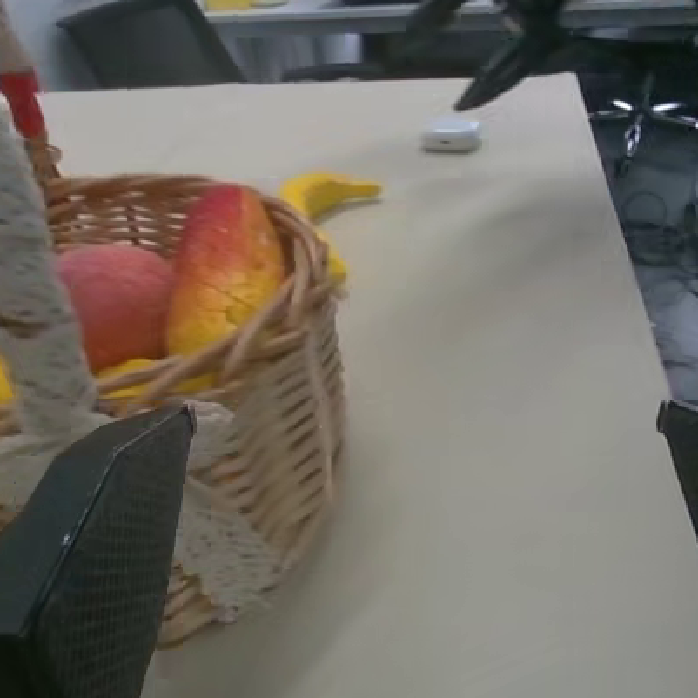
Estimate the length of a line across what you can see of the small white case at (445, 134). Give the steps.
True size ≈ 5.0 cm
Edge pixels: (423, 134), (481, 134)
Size in the image = 481 - 423 = 58 px
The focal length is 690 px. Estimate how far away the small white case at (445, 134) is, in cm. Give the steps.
Distance from the camera = focal length * true size / size in the image = 690 * 5.0 / 58 = 59.5 cm
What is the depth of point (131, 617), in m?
0.074
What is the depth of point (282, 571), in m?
0.242
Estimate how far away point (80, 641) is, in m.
0.063
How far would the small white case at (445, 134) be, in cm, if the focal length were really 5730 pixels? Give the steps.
Distance from the camera = focal length * true size / size in the image = 5730 * 5.0 / 58 = 494.0 cm
